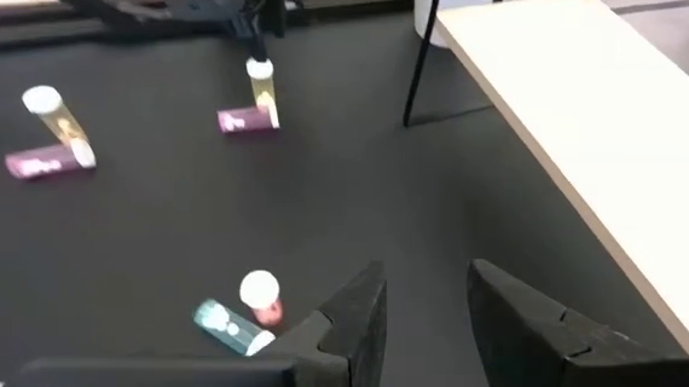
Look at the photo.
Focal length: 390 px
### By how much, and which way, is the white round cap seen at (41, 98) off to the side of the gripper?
Left by 33.4 centimetres

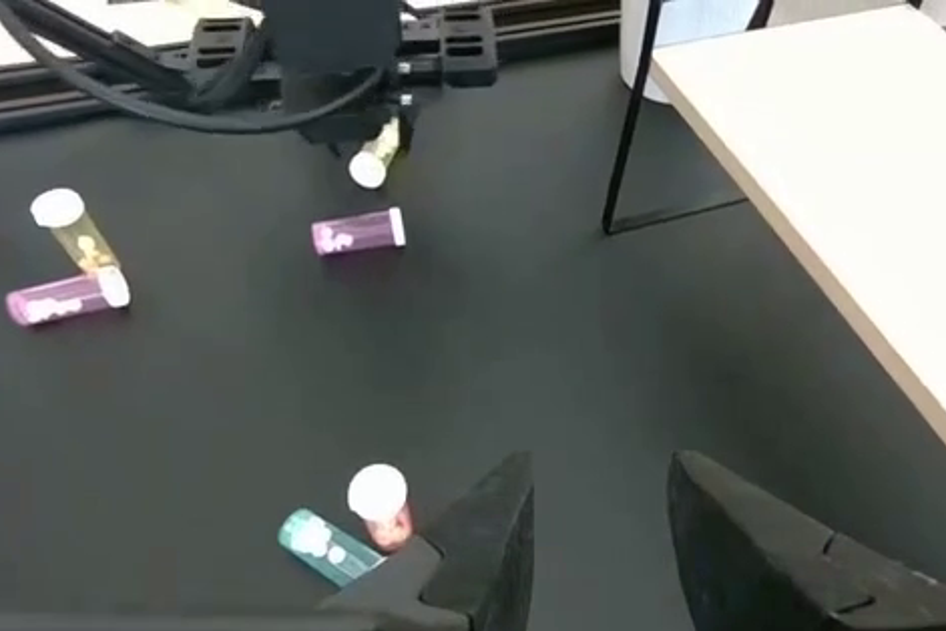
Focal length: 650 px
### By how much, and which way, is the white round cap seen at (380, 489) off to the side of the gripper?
Left by 8.6 centimetres

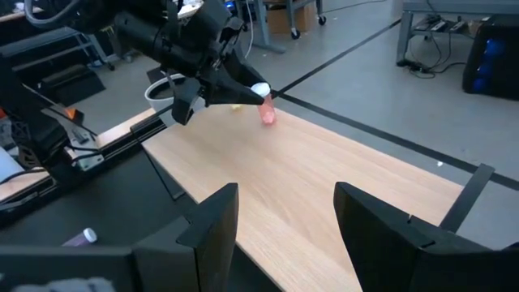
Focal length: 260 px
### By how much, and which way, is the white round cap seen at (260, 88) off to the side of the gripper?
Left by 1.1 centimetres

